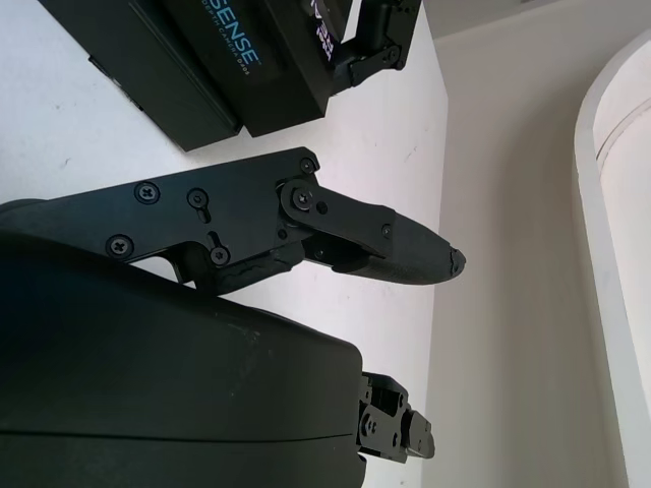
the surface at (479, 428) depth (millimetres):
539
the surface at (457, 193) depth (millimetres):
723
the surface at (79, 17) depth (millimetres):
159
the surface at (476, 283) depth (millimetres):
634
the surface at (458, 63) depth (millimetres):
875
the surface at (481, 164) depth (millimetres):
733
